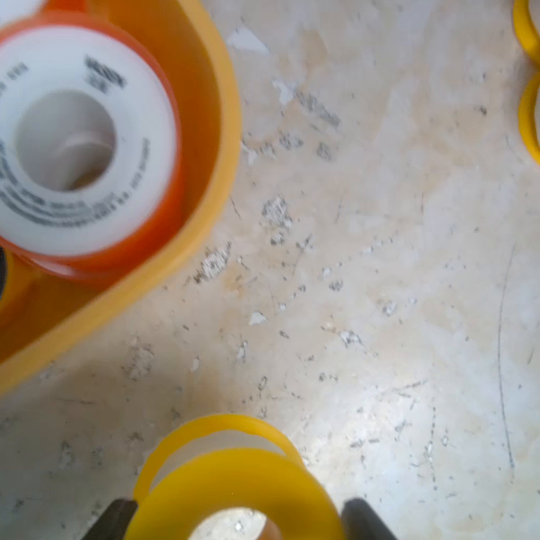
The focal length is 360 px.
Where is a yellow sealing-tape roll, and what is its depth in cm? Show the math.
Location: (227, 462)
Edge pixels: (130, 522), (340, 522)
Size in the image = 340 − 130 = 210 px
True size ≈ 4.6 cm
Distance from the camera = focal length × true size / size in the image = 360 × 4.6 / 210 = 7.9 cm
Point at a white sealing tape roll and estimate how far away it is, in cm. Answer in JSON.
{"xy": [61, 108], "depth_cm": 11.5}
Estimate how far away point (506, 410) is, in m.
0.174
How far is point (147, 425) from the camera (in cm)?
15.9
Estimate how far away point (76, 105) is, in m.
0.114
